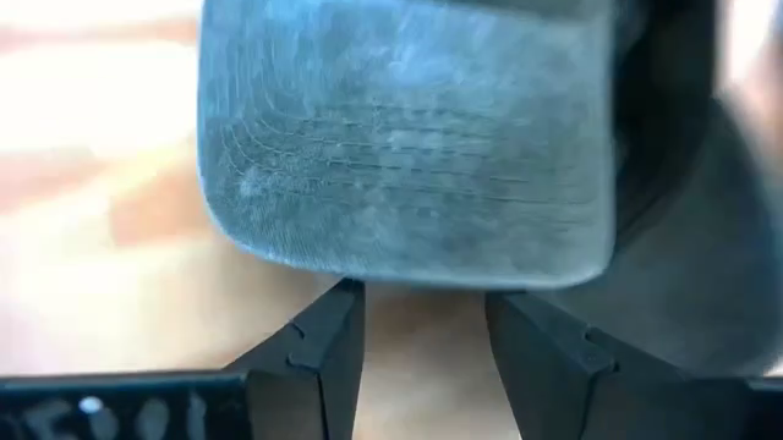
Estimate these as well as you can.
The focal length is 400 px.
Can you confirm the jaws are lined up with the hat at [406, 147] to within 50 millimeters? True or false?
true
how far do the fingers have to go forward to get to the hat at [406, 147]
1.6 centimeters.
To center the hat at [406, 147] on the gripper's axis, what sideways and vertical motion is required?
Left by 0.7 centimeters and up by 3.8 centimeters.
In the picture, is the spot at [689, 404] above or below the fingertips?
Below.
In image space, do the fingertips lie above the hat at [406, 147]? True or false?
False.
